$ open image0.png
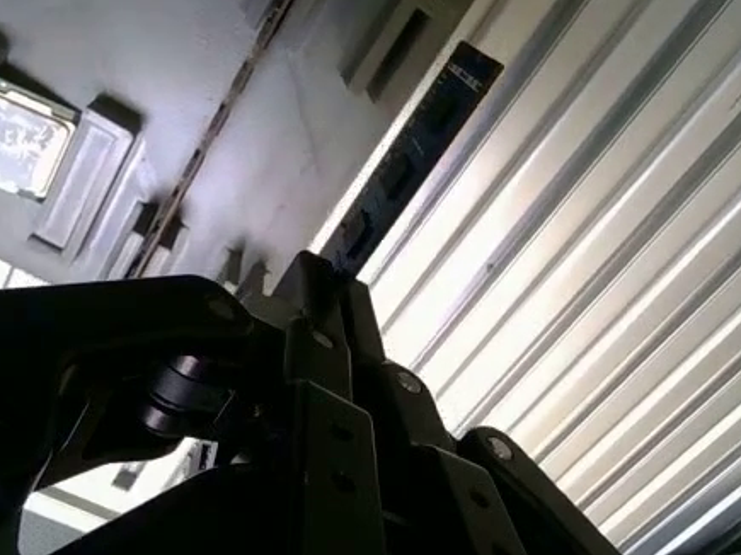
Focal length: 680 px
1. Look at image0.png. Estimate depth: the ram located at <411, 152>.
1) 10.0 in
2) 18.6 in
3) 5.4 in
3
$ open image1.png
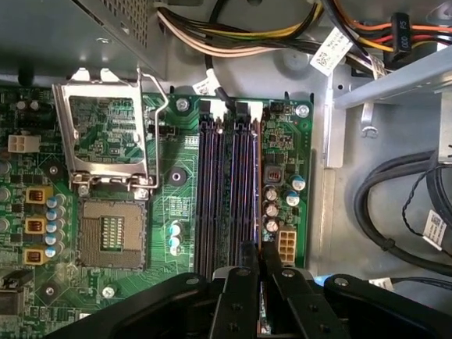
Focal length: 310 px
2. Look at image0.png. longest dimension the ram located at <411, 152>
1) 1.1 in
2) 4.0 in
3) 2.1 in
3
